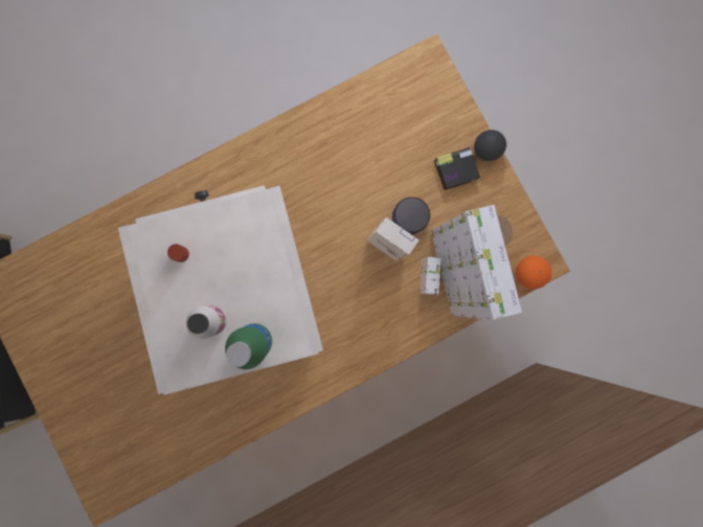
Q: How far off is the bottle at (206, 321) from whoever took this picture, in m?
A: 0.79 m
Q: Tell me the distance from the viewpoint to the spot at pixel (450, 267). In m, please.
A: 1.24 m
Q: Less than 3 m between the lens and the can at (411, 214)?
A: yes
